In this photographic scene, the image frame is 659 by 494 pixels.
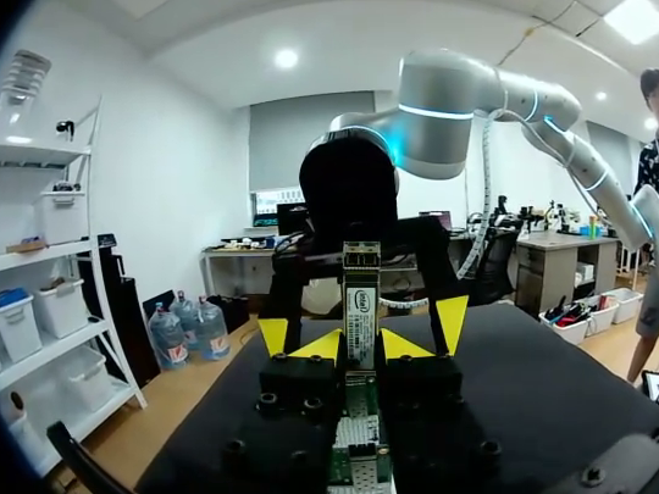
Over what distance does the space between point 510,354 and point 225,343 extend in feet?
6.32

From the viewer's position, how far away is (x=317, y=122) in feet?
9.65

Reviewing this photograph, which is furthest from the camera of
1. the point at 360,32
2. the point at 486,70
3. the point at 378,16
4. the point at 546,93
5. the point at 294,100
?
the point at 294,100

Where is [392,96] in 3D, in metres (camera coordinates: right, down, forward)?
(0.730, -1.844, 2.699)

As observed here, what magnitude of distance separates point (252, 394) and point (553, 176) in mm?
3726

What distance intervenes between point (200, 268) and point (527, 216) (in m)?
3.20

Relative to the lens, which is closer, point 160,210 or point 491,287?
point 491,287

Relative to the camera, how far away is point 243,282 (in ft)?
11.05

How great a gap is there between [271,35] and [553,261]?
9.292 ft

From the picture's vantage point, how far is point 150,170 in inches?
71.13

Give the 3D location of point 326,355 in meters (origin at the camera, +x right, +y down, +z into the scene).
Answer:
(-0.002, 0.041, 0.090)

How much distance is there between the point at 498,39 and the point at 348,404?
2.63m

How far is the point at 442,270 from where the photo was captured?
0.15m

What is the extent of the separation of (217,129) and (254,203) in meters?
1.12

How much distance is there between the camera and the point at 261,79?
230.7 cm

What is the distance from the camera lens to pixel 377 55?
191.8 centimetres

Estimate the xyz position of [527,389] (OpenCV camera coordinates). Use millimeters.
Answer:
(290, 226, 257)

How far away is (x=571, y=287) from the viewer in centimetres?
132.7

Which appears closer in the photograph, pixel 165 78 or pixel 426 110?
pixel 426 110

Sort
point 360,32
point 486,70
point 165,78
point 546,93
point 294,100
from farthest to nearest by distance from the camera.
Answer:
point 294,100
point 165,78
point 360,32
point 546,93
point 486,70

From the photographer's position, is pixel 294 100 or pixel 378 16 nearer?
pixel 378 16

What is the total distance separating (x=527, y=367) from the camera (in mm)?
306

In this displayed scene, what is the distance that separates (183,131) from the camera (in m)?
2.16
